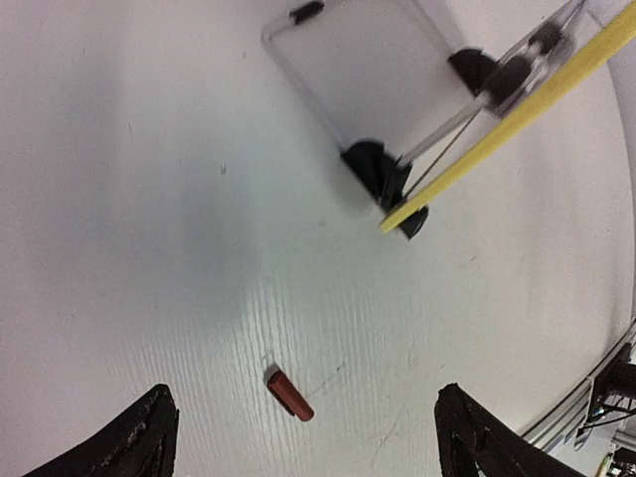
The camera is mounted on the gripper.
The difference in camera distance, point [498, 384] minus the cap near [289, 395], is 9 cm.
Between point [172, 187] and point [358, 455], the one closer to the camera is point [172, 187].
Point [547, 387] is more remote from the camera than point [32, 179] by 18 cm.
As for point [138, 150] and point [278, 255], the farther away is point [278, 255].
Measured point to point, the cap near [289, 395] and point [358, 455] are 9 cm apart.
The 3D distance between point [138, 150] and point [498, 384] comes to 38 cm.
